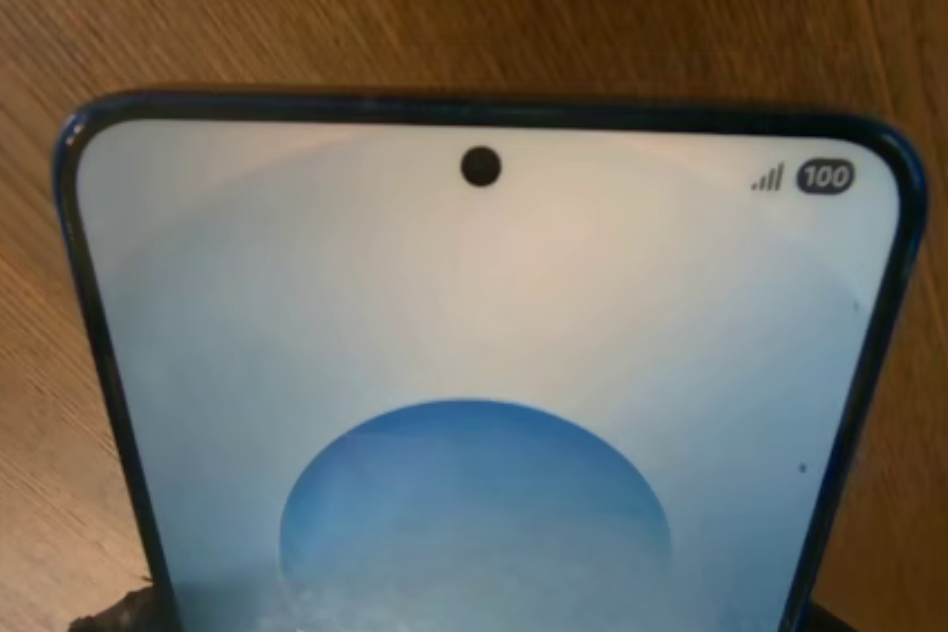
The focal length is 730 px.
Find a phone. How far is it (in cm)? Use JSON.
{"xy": [487, 328], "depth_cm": 6.6}
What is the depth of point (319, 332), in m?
0.067
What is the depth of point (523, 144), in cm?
6.0
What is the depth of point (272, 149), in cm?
6.0
